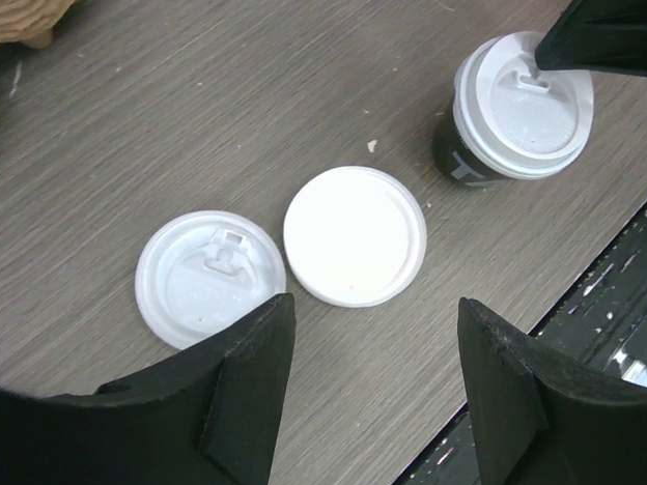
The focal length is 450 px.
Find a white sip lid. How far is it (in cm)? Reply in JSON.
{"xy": [524, 106], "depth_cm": 26.3}
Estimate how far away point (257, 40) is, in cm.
33.4
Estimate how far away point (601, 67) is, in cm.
23.1
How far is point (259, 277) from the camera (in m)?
0.300
